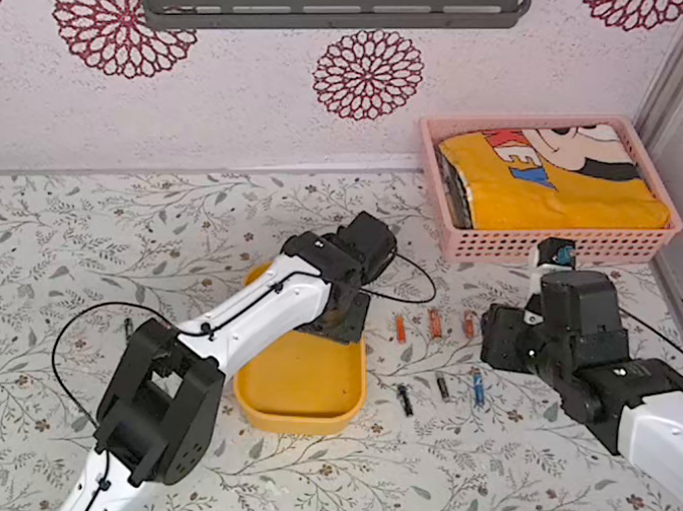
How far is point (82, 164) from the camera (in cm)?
126.8
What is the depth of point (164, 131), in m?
1.23
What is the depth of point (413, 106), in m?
1.20
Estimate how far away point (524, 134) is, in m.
1.19
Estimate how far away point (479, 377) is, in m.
1.00
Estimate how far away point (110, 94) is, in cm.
116.4
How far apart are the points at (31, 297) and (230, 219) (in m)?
0.33
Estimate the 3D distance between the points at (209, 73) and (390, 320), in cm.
46.2
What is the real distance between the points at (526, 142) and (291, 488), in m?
0.66
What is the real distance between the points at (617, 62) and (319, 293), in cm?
71.2
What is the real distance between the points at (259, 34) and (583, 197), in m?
0.53
